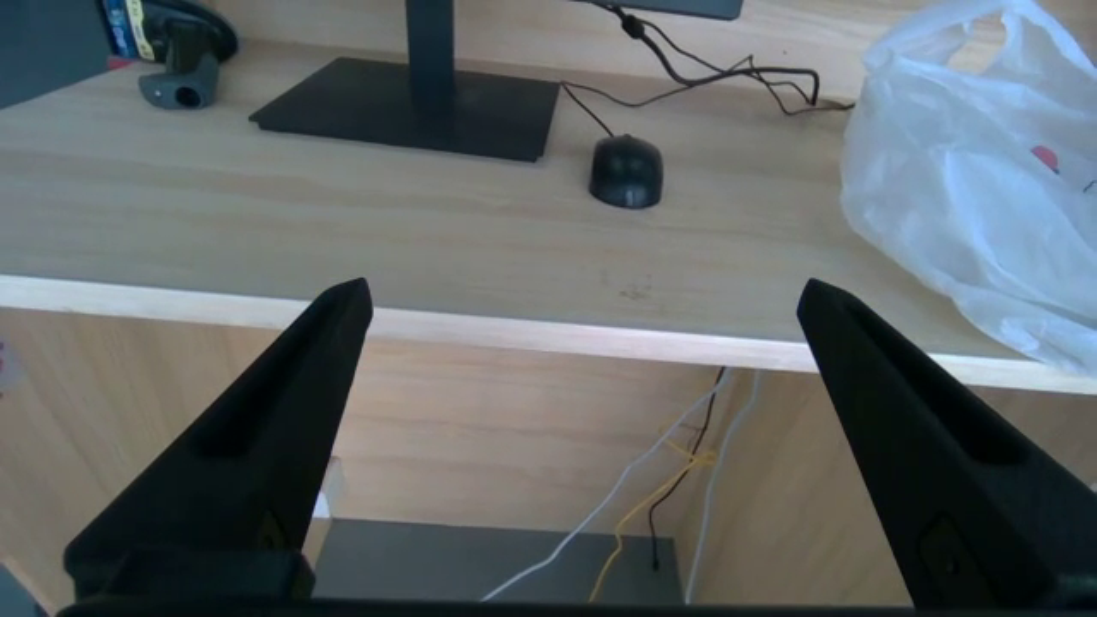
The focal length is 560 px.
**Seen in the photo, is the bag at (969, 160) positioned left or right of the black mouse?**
right

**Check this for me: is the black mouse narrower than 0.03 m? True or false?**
false

